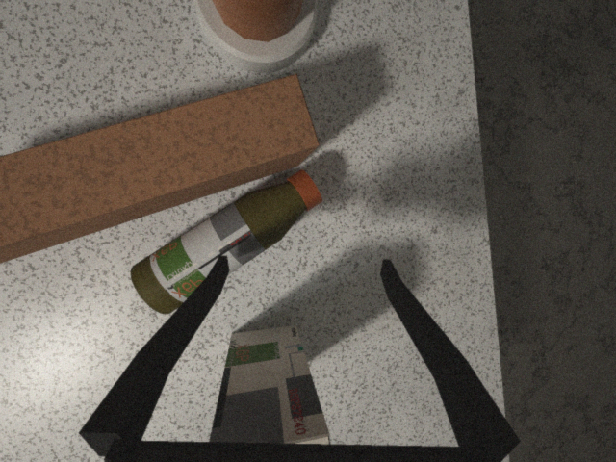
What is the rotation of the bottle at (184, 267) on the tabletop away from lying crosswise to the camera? about 33 deg
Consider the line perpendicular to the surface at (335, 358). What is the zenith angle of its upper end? about 0 deg
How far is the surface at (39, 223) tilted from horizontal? about 0 deg
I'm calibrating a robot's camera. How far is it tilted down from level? about 79 deg
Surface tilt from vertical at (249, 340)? about 0 deg
